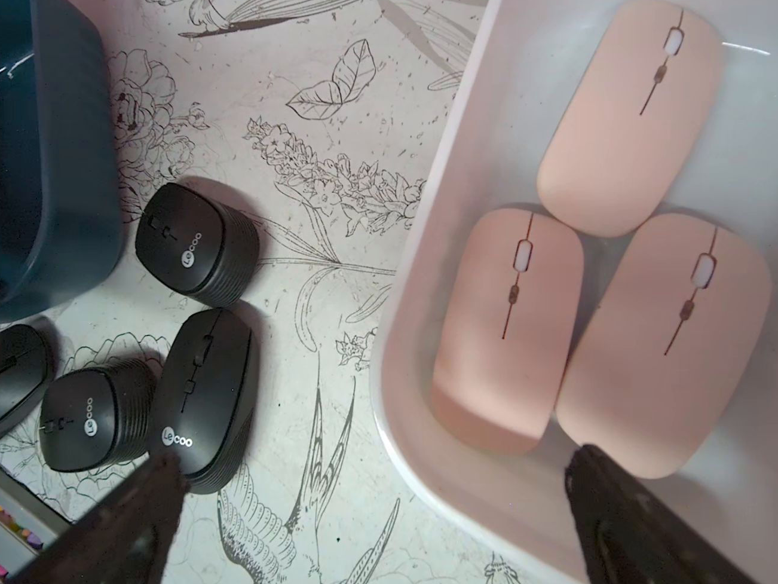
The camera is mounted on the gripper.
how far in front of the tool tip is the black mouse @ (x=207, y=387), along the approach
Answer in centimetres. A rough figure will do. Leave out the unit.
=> 11
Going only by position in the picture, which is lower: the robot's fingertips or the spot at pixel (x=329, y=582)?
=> the spot at pixel (x=329, y=582)
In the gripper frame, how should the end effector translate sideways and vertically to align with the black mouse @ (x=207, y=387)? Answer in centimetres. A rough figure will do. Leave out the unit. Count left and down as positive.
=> [10, 8]
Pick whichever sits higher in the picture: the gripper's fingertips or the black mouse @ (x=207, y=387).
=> the black mouse @ (x=207, y=387)
